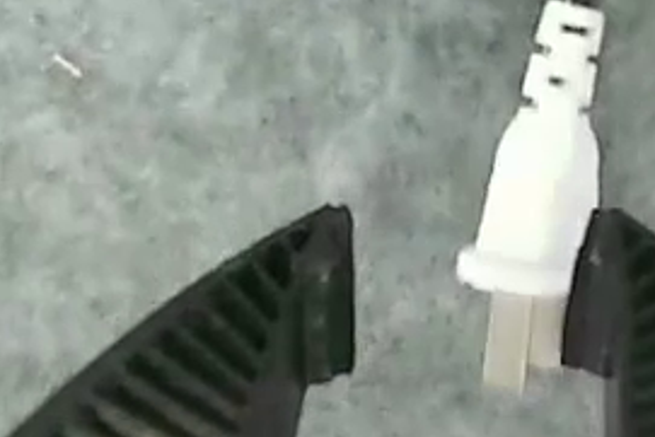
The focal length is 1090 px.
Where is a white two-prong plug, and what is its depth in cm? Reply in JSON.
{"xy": [540, 199], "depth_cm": 14.4}
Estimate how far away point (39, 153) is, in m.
0.156
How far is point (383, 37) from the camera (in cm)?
15.2
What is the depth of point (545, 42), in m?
0.148
